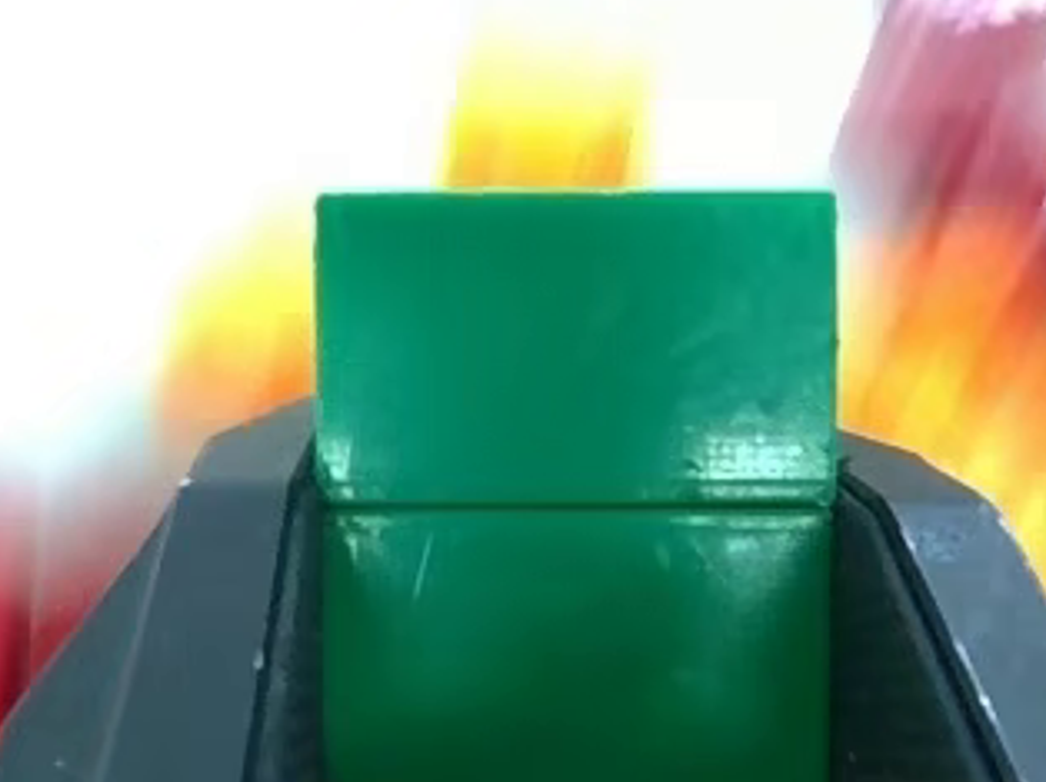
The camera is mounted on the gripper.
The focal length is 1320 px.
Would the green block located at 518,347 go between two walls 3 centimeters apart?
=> Yes
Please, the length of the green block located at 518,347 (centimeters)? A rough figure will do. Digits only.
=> 3
